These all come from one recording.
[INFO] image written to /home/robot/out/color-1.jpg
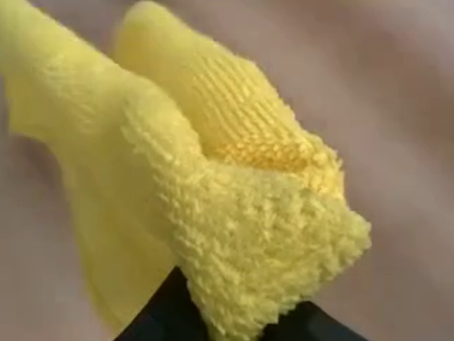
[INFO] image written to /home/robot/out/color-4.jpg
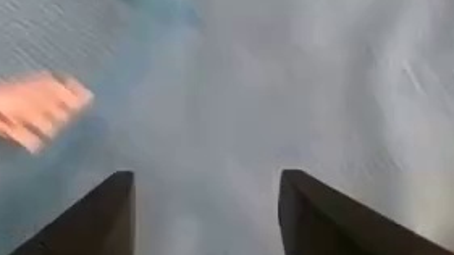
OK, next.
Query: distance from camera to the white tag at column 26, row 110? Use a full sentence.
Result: The estimated depth of the white tag at column 26, row 110 from the camera is 0.131m.
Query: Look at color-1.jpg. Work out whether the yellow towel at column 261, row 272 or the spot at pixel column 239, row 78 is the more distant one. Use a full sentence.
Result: Between the yellow towel at column 261, row 272 and the spot at pixel column 239, row 78, the more distant from the lens is the spot at pixel column 239, row 78.
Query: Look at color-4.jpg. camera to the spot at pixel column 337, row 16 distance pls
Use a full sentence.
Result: Measured from the camera, the spot at pixel column 337, row 16 is 0.145m away.
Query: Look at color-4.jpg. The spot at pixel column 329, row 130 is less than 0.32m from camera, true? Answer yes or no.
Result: yes
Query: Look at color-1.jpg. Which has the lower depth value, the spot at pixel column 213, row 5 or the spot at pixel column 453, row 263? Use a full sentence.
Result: Weighing the spot at pixel column 213, row 5 against the spot at pixel column 453, row 263 for camera distance, the nearer is the spot at pixel column 453, row 263.
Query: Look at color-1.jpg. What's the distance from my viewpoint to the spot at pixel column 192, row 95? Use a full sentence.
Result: The distance from the camera to the spot at pixel column 192, row 95 is 0.104m.
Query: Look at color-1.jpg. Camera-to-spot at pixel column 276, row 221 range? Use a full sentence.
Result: The camera sees the spot at pixel column 276, row 221 at a depth of 0.081m.
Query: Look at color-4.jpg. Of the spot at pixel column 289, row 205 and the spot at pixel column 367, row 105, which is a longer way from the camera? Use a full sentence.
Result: In terms of distance to the camera, between the spot at pixel column 289, row 205 and the spot at pixel column 367, row 105 the larger belongs to the spot at pixel column 367, row 105.
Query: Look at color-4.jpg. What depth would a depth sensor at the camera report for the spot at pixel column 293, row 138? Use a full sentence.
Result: The spot at pixel column 293, row 138 appears at a camera distance of 0.138m.
